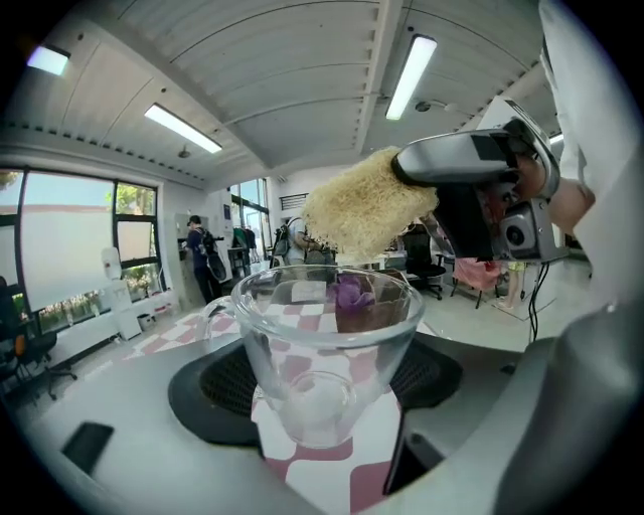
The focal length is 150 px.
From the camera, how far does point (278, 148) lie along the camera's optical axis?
99.55 inches

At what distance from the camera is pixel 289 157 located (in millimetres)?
2896

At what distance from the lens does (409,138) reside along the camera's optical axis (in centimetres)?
233.4

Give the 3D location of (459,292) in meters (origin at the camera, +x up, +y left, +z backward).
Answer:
(-0.571, -2.242, -1.968)

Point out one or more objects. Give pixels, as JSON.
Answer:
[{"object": "pale yellow fibre scrubber", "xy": [367, 207]}, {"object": "clear glass cup", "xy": [322, 341]}]

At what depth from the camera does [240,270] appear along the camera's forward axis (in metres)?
4.491

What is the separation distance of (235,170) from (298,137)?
1733 millimetres

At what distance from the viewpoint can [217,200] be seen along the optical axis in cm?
374.7

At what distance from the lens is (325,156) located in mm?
2859

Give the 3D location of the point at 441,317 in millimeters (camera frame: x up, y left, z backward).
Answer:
(-733, -1446, -1510)

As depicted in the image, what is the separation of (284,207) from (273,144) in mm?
4279

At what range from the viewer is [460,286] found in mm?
2085

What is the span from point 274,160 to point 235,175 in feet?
3.251

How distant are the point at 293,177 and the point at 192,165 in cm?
453.6

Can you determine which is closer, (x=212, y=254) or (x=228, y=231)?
(x=212, y=254)

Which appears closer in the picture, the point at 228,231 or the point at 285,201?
the point at 228,231

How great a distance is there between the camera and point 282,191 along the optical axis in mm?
6389

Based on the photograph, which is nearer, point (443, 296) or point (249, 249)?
point (443, 296)
